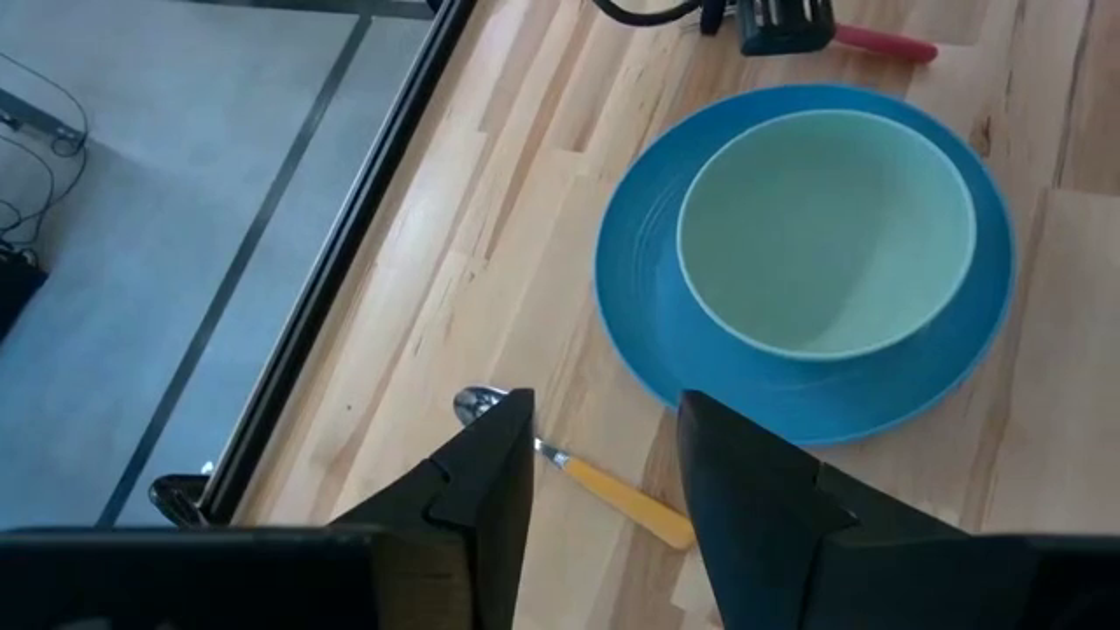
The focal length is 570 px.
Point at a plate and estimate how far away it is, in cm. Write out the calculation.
Pixel: (826, 403)
Opposite edges: (611, 200), (1002, 319)
Apparent size = √((1002 − 611)² + (319 − 200)²) = 409 px
Actual size ≈ 24.9 cm
Depth = focal length × actual size ÷ apparent size = 570 × 24.9 ÷ 409 = 34.7 cm
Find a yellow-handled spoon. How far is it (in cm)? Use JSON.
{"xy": [671, 525], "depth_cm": 35.8}
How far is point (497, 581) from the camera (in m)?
0.073
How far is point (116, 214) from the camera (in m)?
2.310
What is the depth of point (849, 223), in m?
0.357
